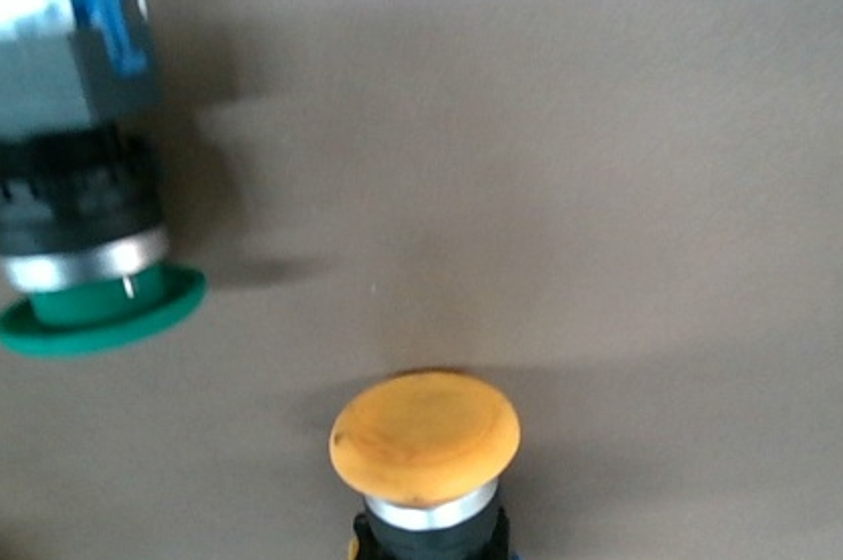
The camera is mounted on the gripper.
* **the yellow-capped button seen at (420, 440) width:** 4 cm.
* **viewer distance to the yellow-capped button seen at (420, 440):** 15 cm.
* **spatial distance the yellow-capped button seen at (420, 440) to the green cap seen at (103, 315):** 6 cm.
